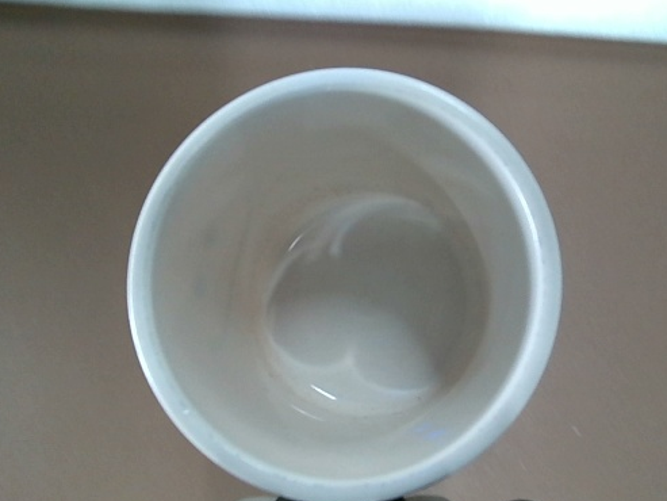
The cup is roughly 101 millimetres across.
